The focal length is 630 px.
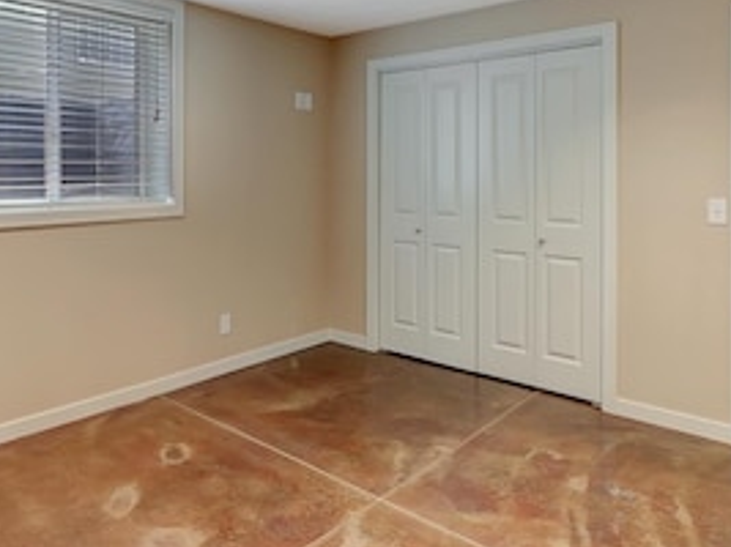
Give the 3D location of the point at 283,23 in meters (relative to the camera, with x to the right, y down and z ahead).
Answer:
(-0.60, -1.76, 4.11)

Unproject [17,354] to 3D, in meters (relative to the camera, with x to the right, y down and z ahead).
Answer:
(-1.75, 0.38, 3.03)

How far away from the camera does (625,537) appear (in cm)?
259

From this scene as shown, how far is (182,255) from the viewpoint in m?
3.78

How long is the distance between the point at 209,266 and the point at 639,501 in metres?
2.53

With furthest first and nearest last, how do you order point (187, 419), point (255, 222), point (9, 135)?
point (255, 222) > point (187, 419) > point (9, 135)

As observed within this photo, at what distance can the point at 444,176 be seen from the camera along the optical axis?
14.0ft

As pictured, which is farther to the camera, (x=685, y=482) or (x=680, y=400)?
(x=680, y=400)

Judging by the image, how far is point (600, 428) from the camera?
142 inches

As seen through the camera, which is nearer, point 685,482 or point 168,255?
point 685,482

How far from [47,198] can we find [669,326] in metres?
3.31

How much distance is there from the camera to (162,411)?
352 centimetres

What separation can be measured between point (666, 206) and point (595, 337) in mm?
831

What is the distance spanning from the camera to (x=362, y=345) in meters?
4.84

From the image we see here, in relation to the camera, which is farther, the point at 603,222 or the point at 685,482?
the point at 603,222

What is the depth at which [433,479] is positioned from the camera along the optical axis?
293 cm

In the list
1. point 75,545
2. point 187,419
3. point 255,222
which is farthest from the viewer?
point 255,222

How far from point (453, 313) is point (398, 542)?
2134 mm

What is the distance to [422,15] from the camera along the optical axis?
399 cm

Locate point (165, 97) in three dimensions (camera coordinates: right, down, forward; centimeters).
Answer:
(-123, -108, 355)

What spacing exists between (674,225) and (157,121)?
9.49ft

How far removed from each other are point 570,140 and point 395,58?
134 cm

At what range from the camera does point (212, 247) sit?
3.96 metres
